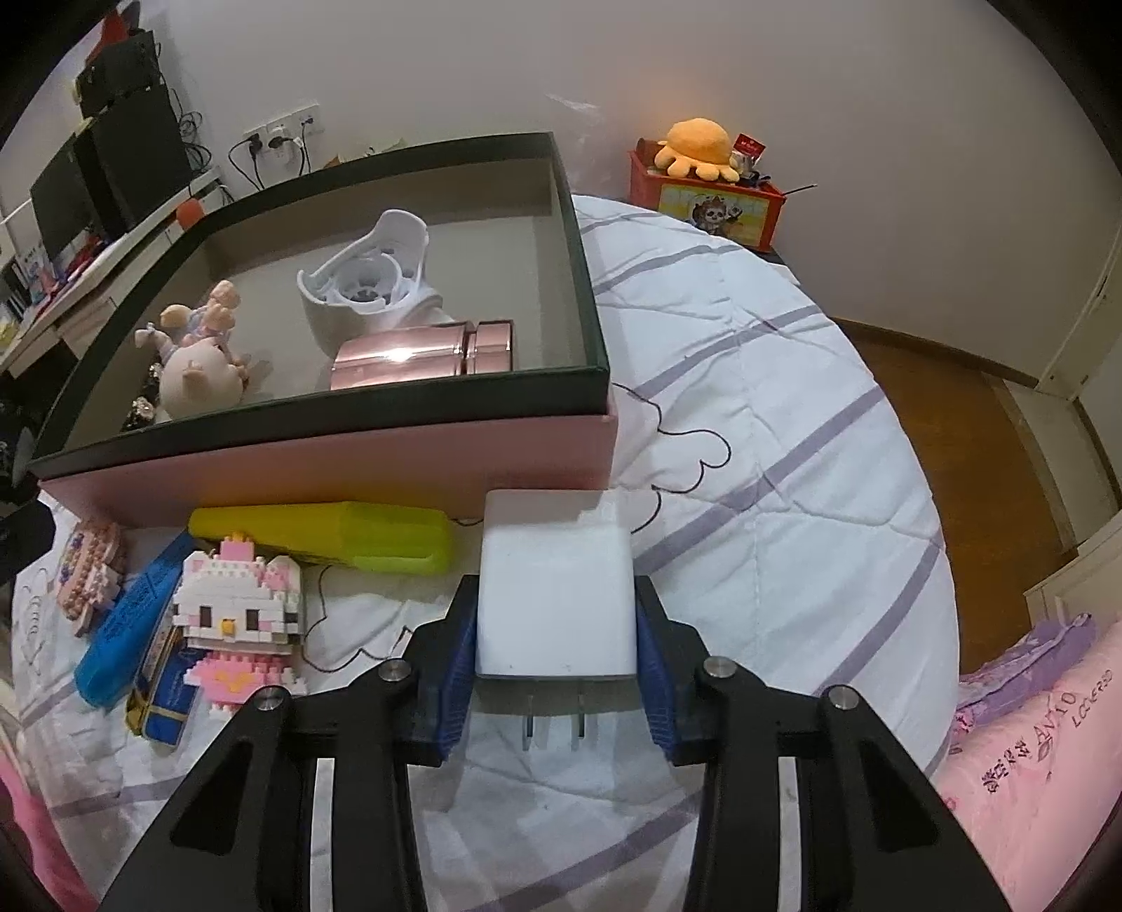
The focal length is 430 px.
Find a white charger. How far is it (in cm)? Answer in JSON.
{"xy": [558, 597], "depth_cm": 10.2}
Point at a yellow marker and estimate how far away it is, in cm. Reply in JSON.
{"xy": [330, 537], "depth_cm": 11.5}
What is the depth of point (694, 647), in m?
0.085
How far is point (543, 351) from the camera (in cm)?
17.1
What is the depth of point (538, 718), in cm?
10.3
